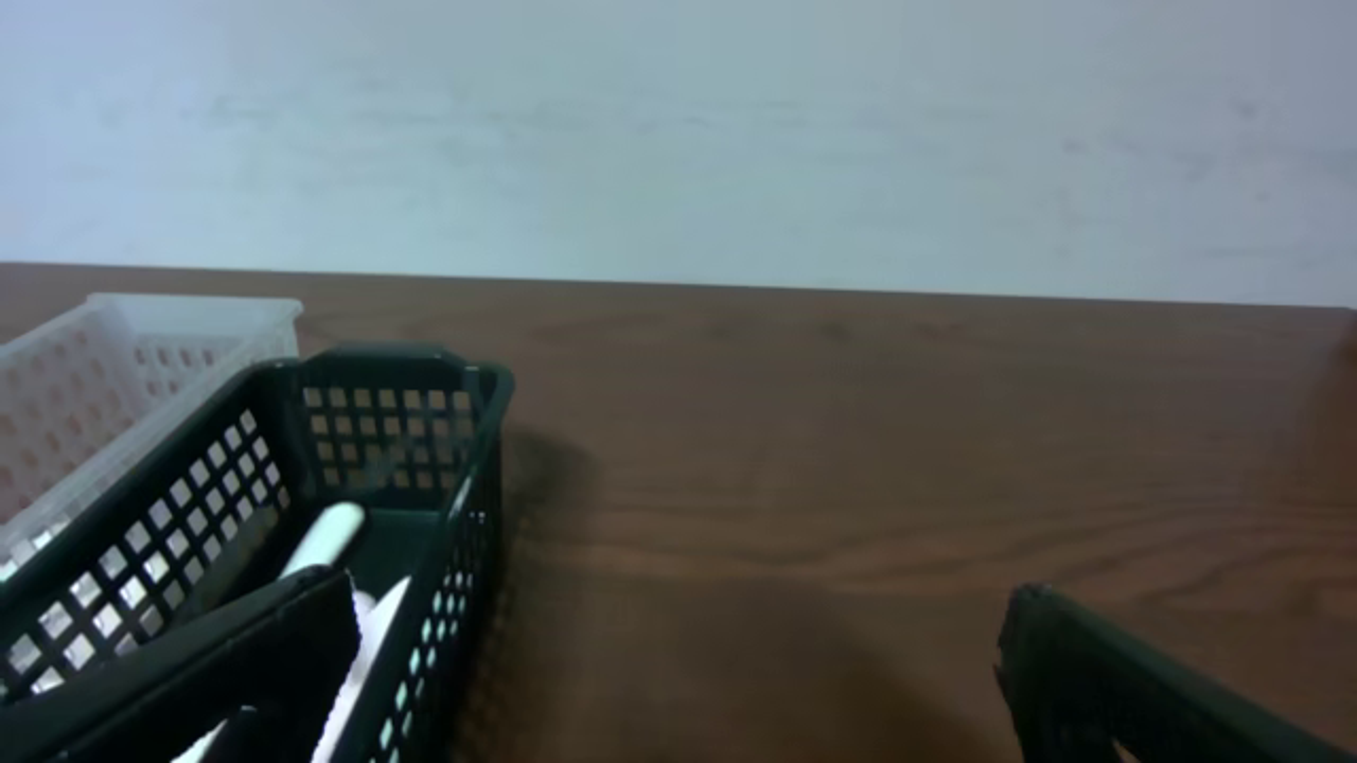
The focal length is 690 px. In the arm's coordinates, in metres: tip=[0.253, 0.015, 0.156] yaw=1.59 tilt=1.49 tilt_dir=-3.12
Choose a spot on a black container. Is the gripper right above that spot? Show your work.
Black container: at (361, 424)
Where the gripper would land: below the image
Offset right in the image ≈ -0.159 m
Offset up in the image ≈ 0.217 m
Image right, in the arm's axes = (cos(yaw), sin(yaw)) = (cos(1.59), sin(1.59)) = (-0.019, 1.000)
Image up, in the arm's axes = (-sin(yaw), cos(yaw)) = (-1.000, -0.019)
Move = offset right × image right + offset up × image up = -0.159 × (-0.019, 1.000) + 0.217 × (-1.000, -0.019) = (-0.214, -0.163) m
Target = tip + move = (0.253, 0.015) + (-0.214, -0.163) = (0.039, -0.148) m
Distance to move = √((-0.214)² + (-0.163)²) = 0.269 m
Lined up (within 0.02 m)? 0.269 ≥ 0.02, so no
